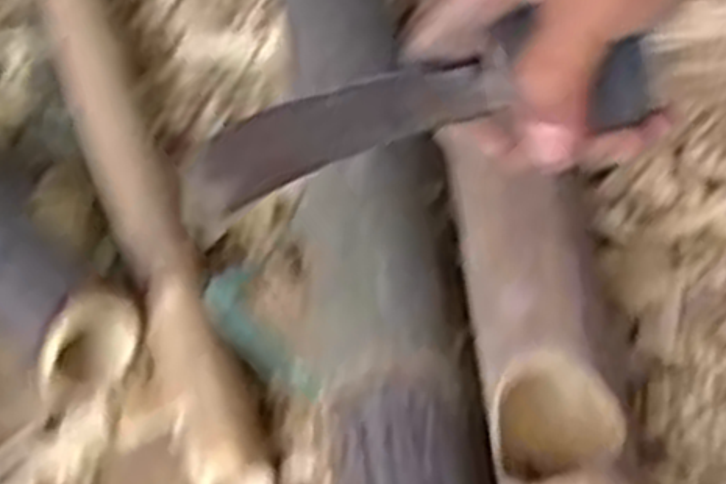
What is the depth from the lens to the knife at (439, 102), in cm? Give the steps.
Opposite edges: (185, 170), (648, 55)
Physical size parallel to the image plane ≈ 16.8 cm
Size in pixels = √((648 − 185)² + (170 − 55)²) = 477 px
Focal length ≈ 1240 px
Distance = focal length × physical size / size in pixels = 1240 × 16.8 / 477 = 43.7 cm
